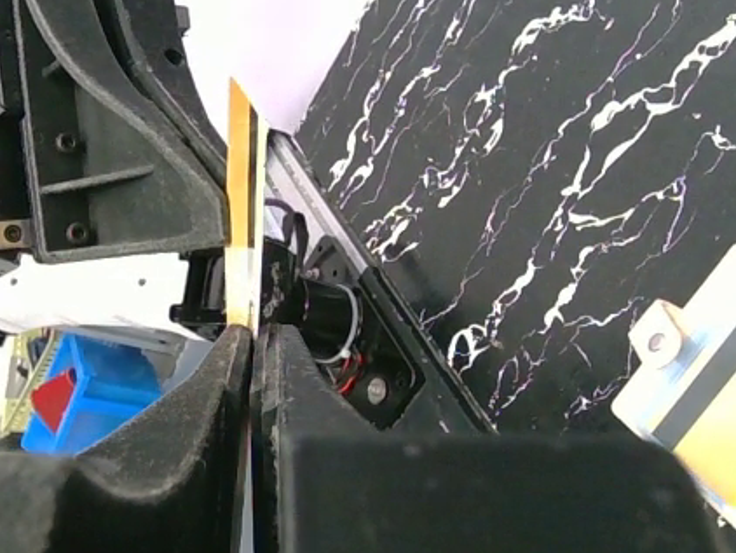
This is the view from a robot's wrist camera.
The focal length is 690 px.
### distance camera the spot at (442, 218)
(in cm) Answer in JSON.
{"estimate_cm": 51.7}

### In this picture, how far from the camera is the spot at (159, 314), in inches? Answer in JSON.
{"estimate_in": 19.2}

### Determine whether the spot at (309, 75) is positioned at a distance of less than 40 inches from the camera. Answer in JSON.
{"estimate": true}

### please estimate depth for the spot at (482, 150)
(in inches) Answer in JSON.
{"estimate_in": 19.7}

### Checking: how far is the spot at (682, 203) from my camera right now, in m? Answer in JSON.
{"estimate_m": 0.373}

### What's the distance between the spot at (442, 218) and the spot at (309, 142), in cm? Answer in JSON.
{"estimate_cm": 24.9}

